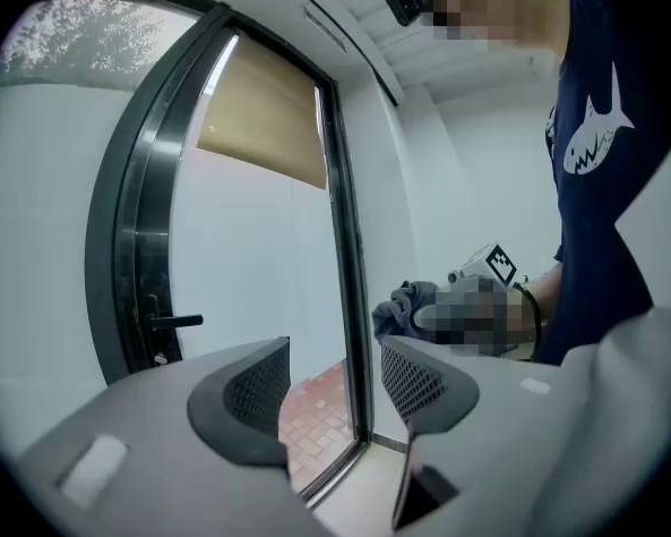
is the camera less than 30 cm away from the point at [315, 127]
(yes/no) No.
Along the viewing direction, how far away is the point at [479, 169]? 94.4 cm.
Can you tell how much farther the camera is from the point at [310, 391] than from the point at [248, 249]? 20.0 cm.
Which of these two is further from the camera: the point at [404, 300], the point at [205, 316]? The point at [205, 316].
Depth reading at the point at [248, 187]? 49.3 cm.
